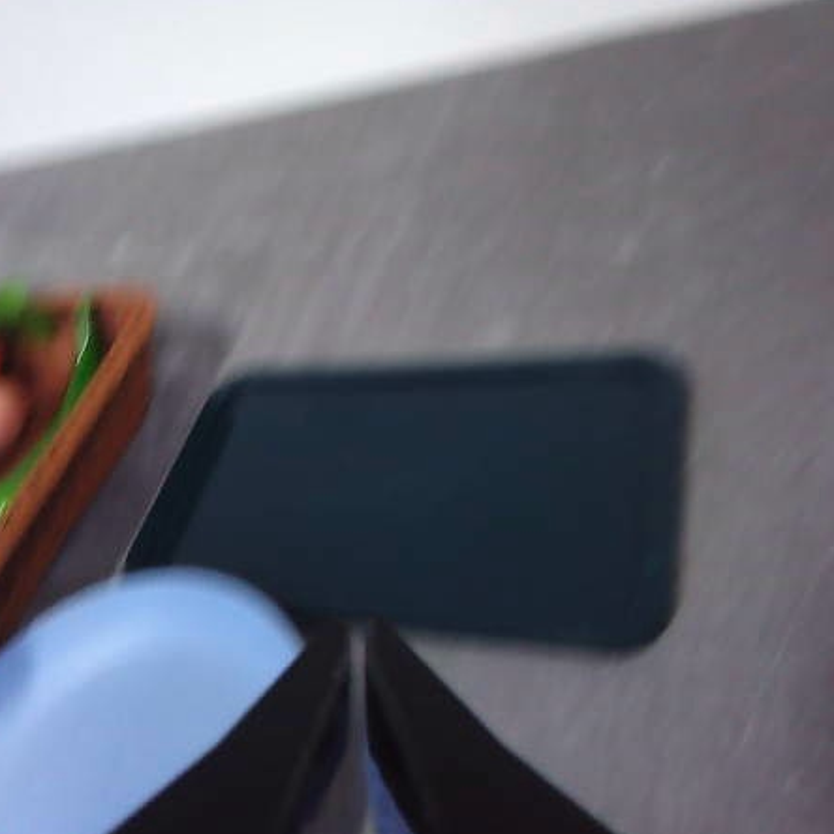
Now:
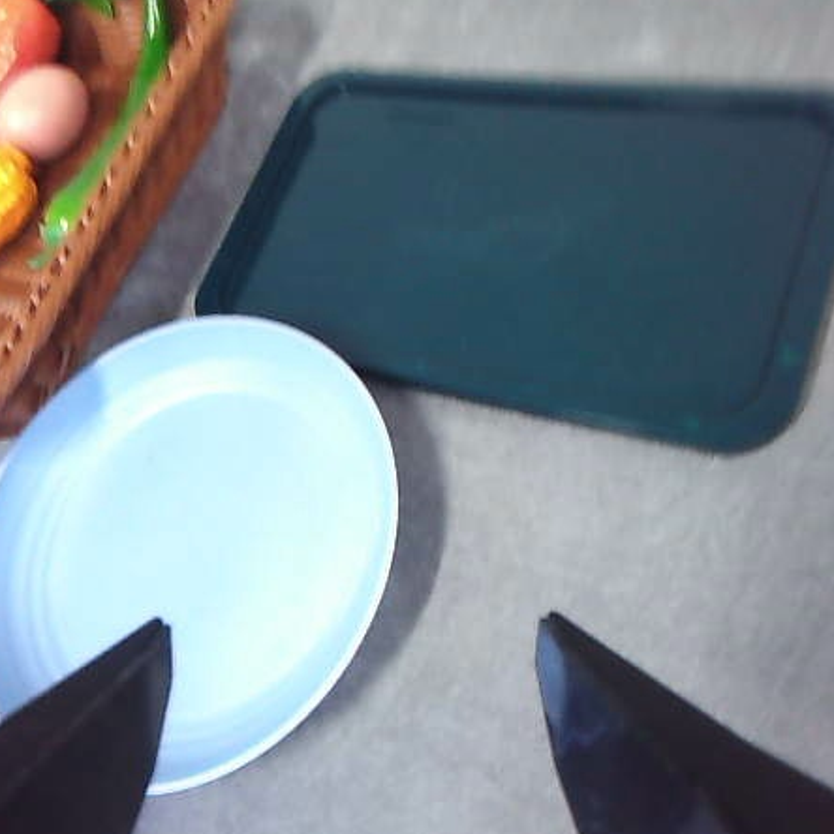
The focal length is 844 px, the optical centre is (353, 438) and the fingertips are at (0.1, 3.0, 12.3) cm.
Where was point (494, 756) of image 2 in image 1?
out of view
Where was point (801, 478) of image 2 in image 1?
[689, 668]
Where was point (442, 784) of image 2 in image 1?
out of view
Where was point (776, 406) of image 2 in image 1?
[651, 611]
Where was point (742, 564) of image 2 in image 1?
[651, 757]
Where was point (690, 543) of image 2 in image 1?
[601, 744]
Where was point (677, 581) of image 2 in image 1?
[595, 781]
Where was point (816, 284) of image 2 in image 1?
[662, 505]
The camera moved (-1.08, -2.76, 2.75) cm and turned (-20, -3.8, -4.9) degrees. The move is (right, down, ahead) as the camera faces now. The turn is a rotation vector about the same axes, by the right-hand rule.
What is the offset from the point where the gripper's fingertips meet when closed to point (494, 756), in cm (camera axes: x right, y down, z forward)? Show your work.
Match in image 1: out of view, so can't triangulate
Depth ~ 28.8 cm
Right of the camera = (x - centre x) * depth / focal length = (494 - 353) * 28.8 / 844 = 4.8 cm
Down from the camera = (y - centre y) * depth / focal length = (756 - 438) * 28.8 / 844 = 10.9 cm
From the fingertips = (right, down, depth) - fingertips = (4.8, 10.9, 28.8) - (0.1, 3.0, 12.3) = (4.7, 7.9, 16.5) cm
Between the fingers? no
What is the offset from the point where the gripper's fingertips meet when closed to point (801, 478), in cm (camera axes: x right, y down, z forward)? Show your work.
Match in image 1: (689, 668)
Lens distortion: small
Without the rotation = (689, 668) rotated by (20, 3.8, 4.9) degrees = (733, 400)
Shift in y = 400 - 478 = -78 px
Pixels from centre = 400 - 438 = -38 px
Depth = (focal length * move down - pixels from centre * move ahead) / shift = (844 * (-2.76) - (-38) * 2.75) / (-78) = (-2329.44 - (-104.5)) / (-78) = -2224.94 / (-78) = 28.5 cm
Right of the camera ~ 14.9 cm
Down from the camera ~ 1.3 cm
From the fingertips = (right, down, depth) - fingertips = (14.9, 1.3, 28.5) - (0.1, 3.0, 12.3) = (14.8, -1.7, 16.2) cm
Between the fingers? no
